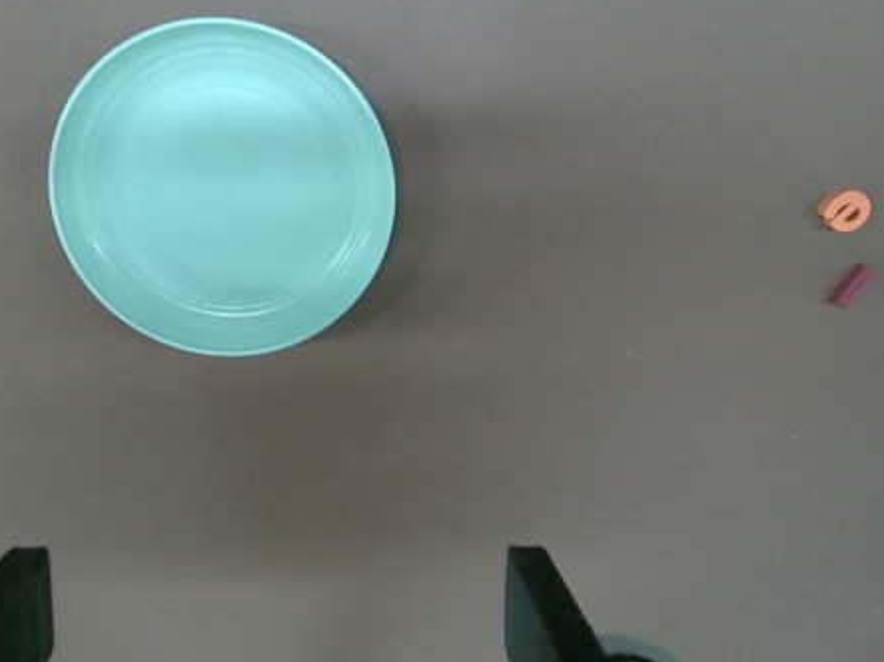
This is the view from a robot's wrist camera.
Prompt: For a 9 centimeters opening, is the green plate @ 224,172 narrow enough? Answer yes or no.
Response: No

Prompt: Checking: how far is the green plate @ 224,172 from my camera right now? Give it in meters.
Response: About 0.457 meters.

